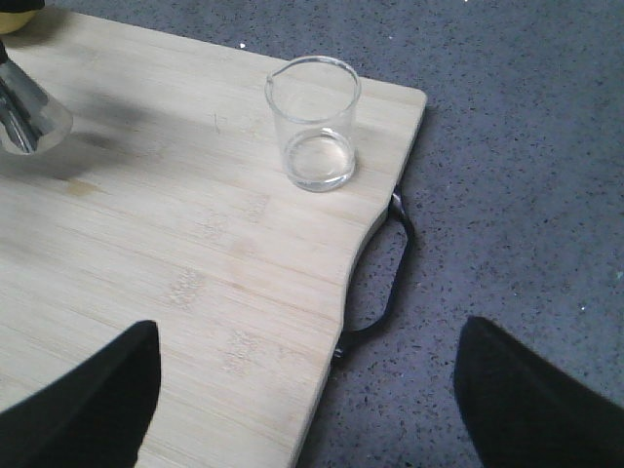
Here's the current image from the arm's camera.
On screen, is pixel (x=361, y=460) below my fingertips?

Yes.

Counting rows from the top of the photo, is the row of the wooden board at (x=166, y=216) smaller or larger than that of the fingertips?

Smaller.

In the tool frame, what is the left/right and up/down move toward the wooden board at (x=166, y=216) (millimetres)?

84 mm left and 22 mm down.

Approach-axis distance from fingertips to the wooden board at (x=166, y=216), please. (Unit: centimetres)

16.2 cm.

